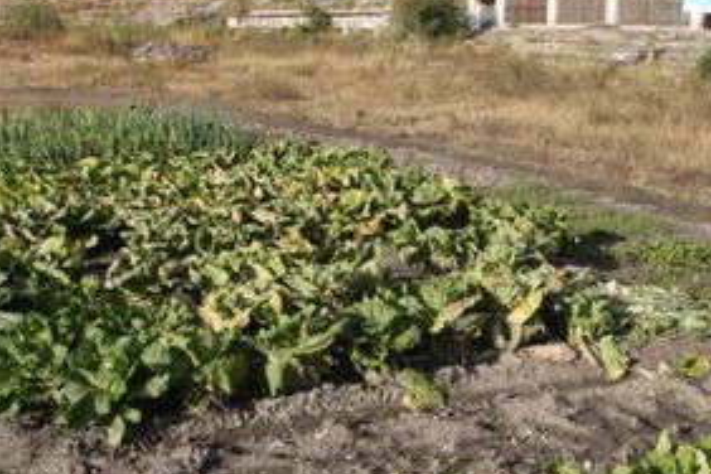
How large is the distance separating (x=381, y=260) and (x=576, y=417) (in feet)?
10.0

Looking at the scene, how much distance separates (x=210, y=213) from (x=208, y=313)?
3.03m

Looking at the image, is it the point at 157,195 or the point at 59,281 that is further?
the point at 157,195

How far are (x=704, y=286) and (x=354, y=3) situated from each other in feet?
136

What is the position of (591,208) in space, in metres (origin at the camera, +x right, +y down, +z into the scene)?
(2.92, -0.36, 11.18)

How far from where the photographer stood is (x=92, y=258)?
904 centimetres

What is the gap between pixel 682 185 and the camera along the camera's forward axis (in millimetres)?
12630

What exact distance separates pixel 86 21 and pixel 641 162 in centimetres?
4705

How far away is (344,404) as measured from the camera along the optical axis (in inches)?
219

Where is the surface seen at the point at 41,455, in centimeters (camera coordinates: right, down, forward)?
(-165, 116, 502)

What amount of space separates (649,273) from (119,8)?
194 feet

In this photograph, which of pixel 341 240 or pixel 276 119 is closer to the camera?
pixel 341 240

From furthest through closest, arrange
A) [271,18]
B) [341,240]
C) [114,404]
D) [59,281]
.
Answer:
1. [271,18]
2. [341,240]
3. [59,281]
4. [114,404]

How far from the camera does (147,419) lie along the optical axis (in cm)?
541

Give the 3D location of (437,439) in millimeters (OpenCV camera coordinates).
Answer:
(458, 1135, 5050)

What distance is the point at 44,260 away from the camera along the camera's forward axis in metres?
7.41

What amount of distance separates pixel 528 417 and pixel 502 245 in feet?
8.86

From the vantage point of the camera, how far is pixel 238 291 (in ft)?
21.2

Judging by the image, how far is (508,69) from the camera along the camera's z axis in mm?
24746

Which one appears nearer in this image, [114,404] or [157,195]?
[114,404]

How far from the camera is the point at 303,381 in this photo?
5803mm

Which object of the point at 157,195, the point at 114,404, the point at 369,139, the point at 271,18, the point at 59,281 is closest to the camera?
the point at 114,404

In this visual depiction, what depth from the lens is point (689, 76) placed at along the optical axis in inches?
857
